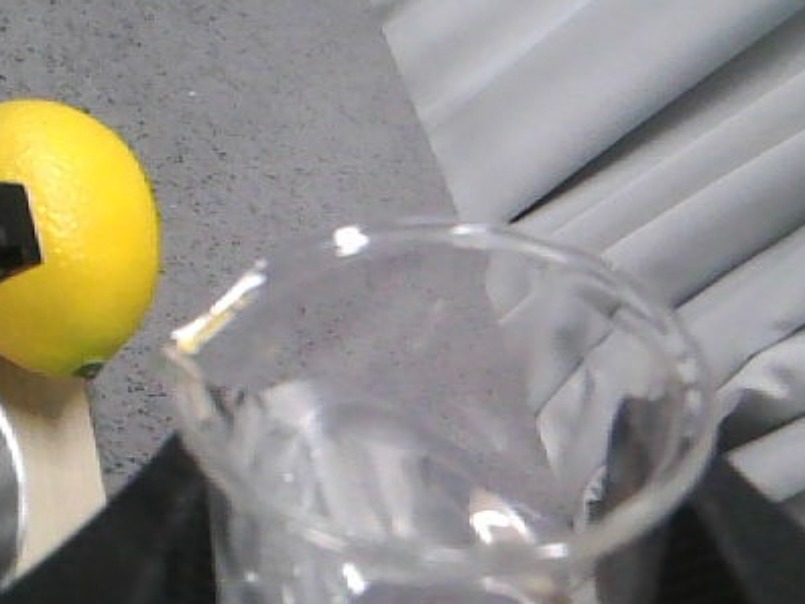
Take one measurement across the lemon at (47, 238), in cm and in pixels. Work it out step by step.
Real span ≈ 8.2 cm
Endpoints: (34, 100), (60, 376)
Apparent span = √((60 - 34)² + (376 - 100)²) = 277 px
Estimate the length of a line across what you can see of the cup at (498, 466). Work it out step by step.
Real span ≈ 4.8 cm
Endpoints: (200, 466), (702, 466)
Apparent span = 702 - 200 = 502 px
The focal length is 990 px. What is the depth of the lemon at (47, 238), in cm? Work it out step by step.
Depth = focal length × real span / apparent span = 990 × 8.2 / 277 = 29.3 cm
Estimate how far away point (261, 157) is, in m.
0.519
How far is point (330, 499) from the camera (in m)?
0.123
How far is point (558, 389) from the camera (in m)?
0.118
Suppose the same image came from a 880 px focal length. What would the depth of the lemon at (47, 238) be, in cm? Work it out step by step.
Depth = focal length × real span / apparent span = 880 × 8.2 / 277 = 26.1 cm
